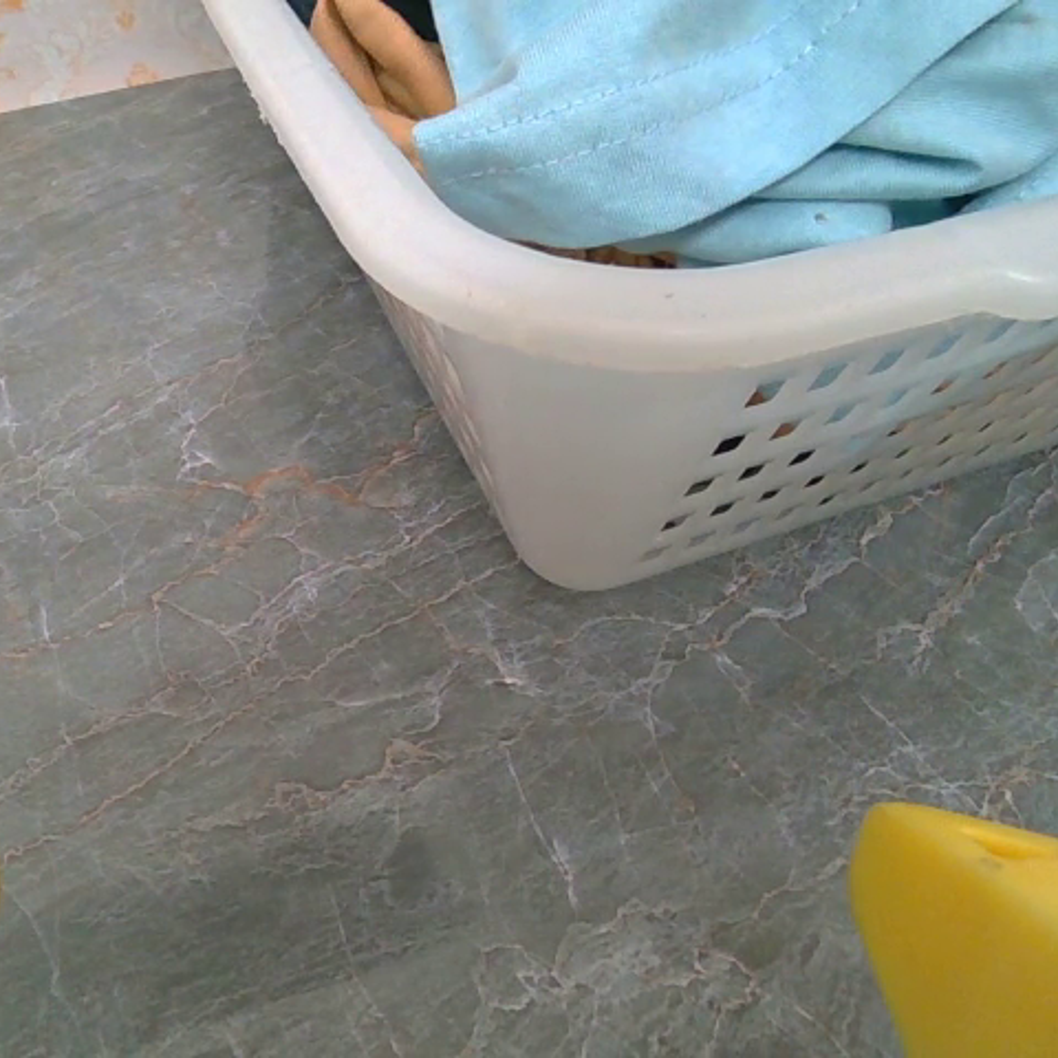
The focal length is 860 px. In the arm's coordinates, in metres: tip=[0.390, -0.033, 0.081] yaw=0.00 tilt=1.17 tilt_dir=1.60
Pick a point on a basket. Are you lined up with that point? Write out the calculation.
Basket: at (587, 298)
Spot straight below the gripper: (454, 994)
Error right in the image ~ 0.020 m
Error up in the image ~ 0.040 m
Image right, in the arm's axes = (cos(yaw), sin(yaw)) = (cos(0.00), sin(0.00)) = (1.000, 0.000)
Image up, in the arm's axes = (-sin(yaw), cos(yaw)) = (0.000, 1.000)
Move = error right * image right + error up * image up = 0.020 * (1.000, 0.000) + 0.040 * (0.000, 1.000) = (0.020, 0.040) m
Goal = tip + move = (0.390, -0.033) + (0.020, 0.040) = (0.410, 0.007) m
Distance to move = sqrt(0.020**2 + 0.040**2) = 0.045 m
Lined up (within 0.02 m)? 0.045 >= 0.02, so no
